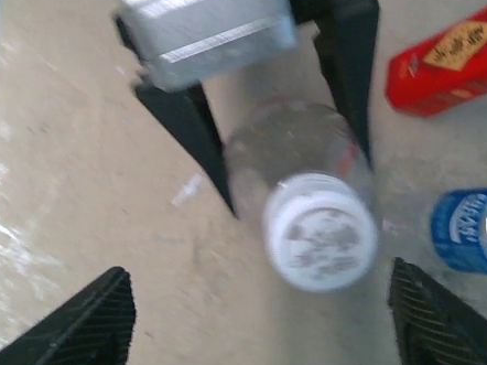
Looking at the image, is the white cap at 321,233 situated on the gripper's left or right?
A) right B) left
A

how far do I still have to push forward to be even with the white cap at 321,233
0.8 in.

